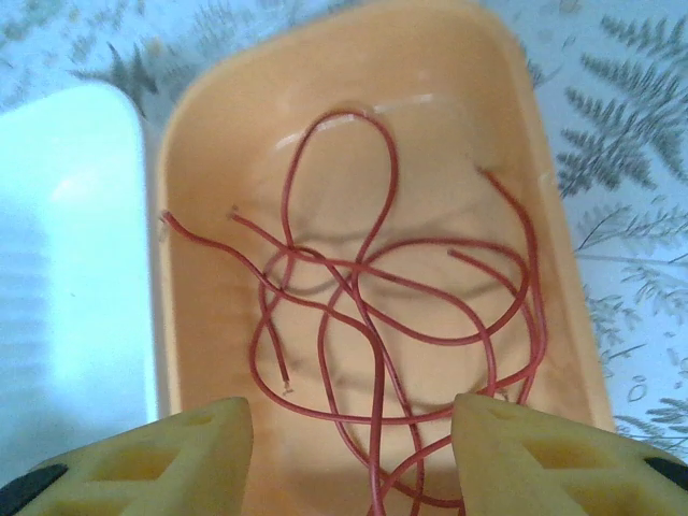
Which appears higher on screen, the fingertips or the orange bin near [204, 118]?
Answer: The orange bin near [204, 118].
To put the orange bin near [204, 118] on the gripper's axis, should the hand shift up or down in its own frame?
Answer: Up.
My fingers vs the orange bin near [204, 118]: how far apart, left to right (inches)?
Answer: Left by 2.7 inches.
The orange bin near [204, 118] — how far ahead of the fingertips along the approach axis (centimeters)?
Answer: 14.3 centimeters.
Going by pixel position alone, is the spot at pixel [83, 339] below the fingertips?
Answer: No.
